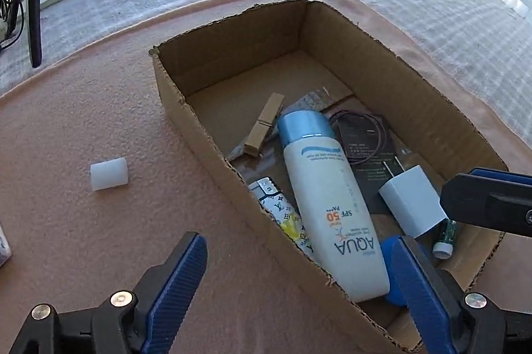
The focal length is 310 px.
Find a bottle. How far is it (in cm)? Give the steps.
Location: (332, 206)
Opposite edges: (301, 216), (362, 195)
Size in the image = √((362 - 301)² + (216 - 195)²) = 65 px
True size ≈ 4.2 cm
Depth = focal length × true size / size in the image = 310 × 4.2 / 65 = 20.0 cm
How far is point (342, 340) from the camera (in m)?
0.17
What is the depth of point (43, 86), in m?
0.23
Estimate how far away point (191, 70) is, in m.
0.24
